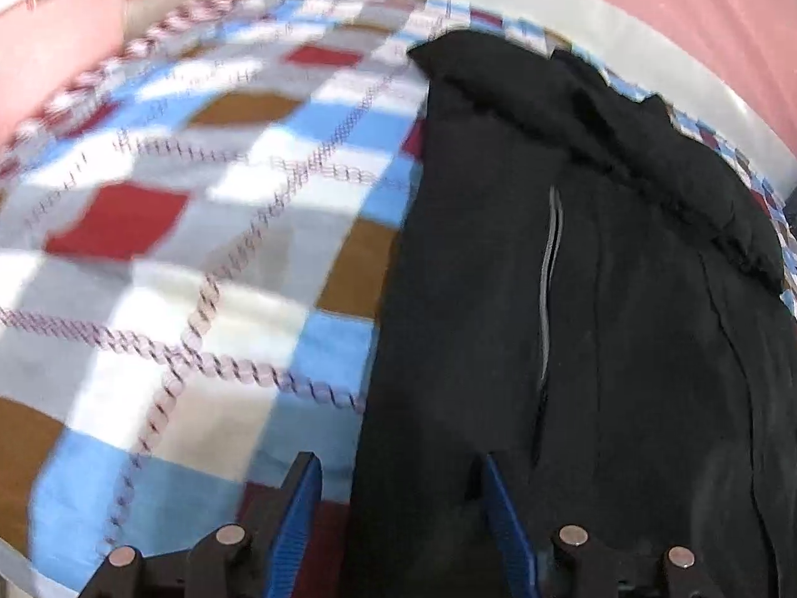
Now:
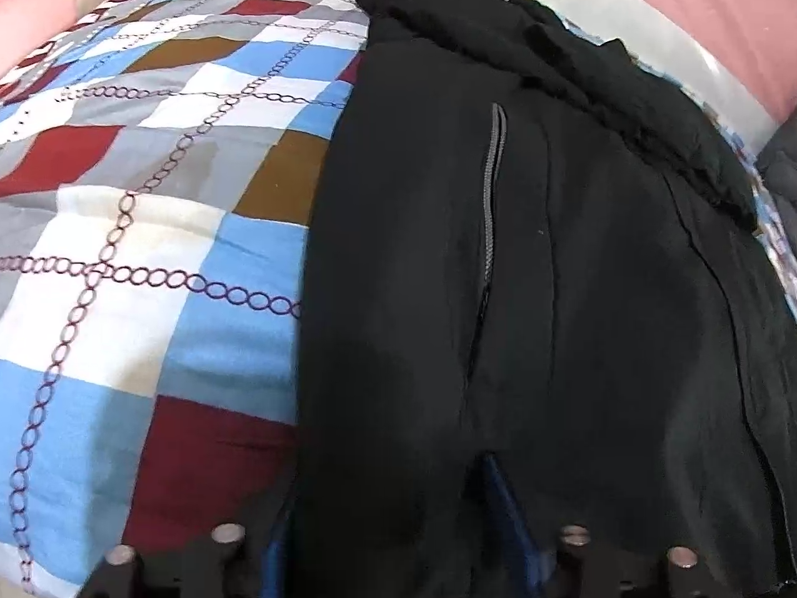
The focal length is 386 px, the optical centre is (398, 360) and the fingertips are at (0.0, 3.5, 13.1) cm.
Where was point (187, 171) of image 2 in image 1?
[265, 259]
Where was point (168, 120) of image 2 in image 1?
[238, 192]
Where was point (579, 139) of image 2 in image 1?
[626, 222]
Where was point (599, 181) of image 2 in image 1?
[641, 263]
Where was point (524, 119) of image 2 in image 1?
[577, 206]
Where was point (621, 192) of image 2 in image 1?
[659, 274]
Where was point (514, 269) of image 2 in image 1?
[567, 366]
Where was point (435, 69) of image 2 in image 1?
[497, 152]
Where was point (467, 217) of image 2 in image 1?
[529, 321]
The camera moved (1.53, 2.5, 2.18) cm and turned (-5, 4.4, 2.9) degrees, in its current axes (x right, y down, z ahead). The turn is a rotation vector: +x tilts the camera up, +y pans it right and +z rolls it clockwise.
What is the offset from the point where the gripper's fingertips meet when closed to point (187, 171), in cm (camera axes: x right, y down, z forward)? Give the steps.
In image 1: (265, 259)
Lens distortion: too large to triangulate
Estimated depth ≈ 13.9 cm
Right of the camera ≈ -9.5 cm
Down from the camera ≈ -8.5 cm
Offset = (right, down, depth) - fingertips = (-9.5, -8.5, 13.9) - (0.0, 3.5, 13.1) = (-9.5, -12.0, 0.8) cm
Between the fingers? no
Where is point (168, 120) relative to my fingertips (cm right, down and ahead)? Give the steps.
In image 1: (238, 192)
Lens distortion: too large to triangulate
Estimated depth ≈ 15.0 cm
Right of the camera ≈ -12.5 cm
Down from the camera ≈ -13.0 cm
Offset = (right, down, depth) - fingertips = (-12.5, -13.0, 15.0) - (0.0, 3.5, 13.1) = (-12.5, -16.5, 1.9) cm
Between the fingers? no
